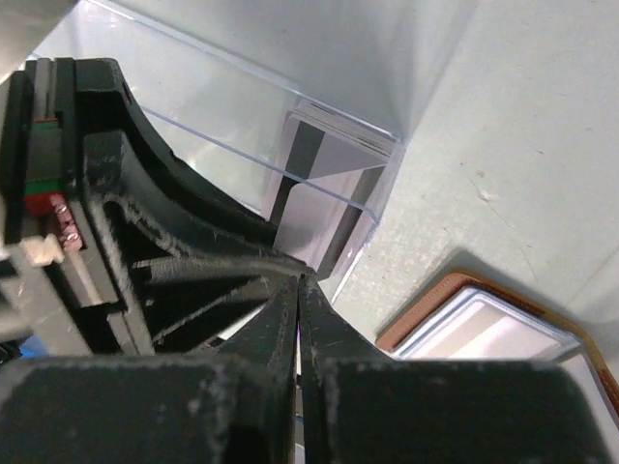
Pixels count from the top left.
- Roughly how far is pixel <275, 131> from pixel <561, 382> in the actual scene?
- roughly 20.5cm
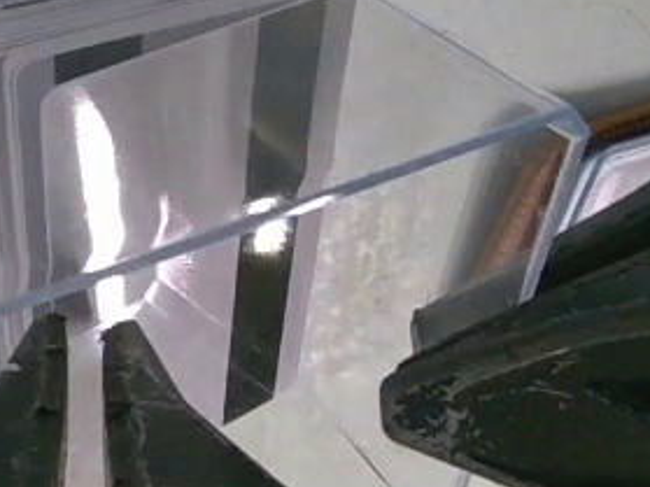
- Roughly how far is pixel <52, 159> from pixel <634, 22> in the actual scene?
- roughly 14.8cm
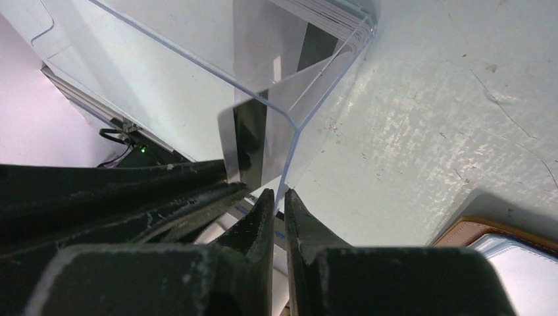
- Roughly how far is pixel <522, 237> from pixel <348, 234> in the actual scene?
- roughly 15.5cm
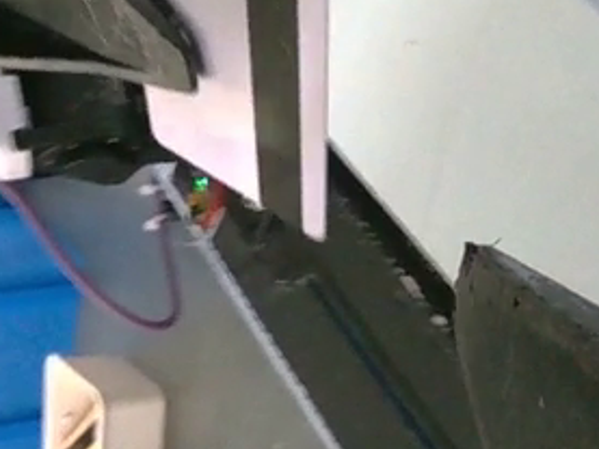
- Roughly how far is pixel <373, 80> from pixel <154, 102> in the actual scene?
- roughly 32.2cm
